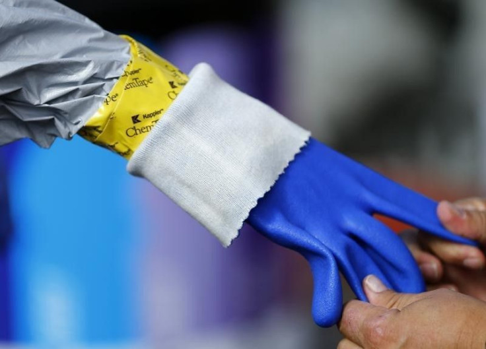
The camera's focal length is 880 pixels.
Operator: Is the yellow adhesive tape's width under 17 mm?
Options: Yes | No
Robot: No
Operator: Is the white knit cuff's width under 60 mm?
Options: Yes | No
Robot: No
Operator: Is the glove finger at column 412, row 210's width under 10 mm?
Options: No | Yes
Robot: No
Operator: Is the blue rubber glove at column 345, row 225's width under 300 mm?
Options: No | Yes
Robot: Yes
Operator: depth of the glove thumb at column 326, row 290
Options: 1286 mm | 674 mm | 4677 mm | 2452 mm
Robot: 674 mm
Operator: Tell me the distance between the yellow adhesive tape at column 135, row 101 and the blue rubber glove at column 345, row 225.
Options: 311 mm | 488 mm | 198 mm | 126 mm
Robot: 198 mm
